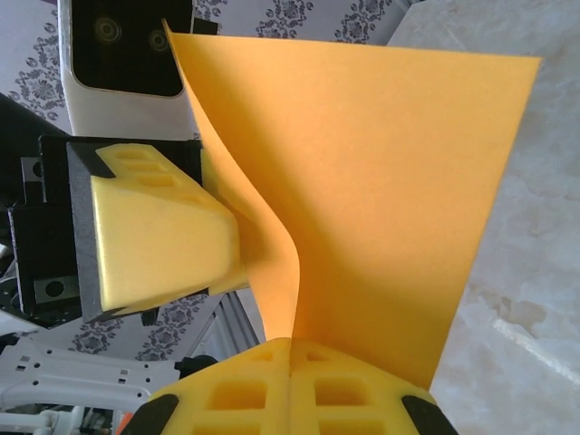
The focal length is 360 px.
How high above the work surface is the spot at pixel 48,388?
26.8cm
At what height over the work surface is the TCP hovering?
28.7cm
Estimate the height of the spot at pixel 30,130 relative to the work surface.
37.8cm
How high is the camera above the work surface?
35.1cm
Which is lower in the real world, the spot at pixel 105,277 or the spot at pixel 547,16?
the spot at pixel 547,16
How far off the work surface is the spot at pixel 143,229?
33.4cm
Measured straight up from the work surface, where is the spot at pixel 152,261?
33.0cm
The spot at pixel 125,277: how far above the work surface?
33.3cm
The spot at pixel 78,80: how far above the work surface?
36.5cm
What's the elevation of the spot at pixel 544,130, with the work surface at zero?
0.0cm
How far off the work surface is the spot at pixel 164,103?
33.8cm
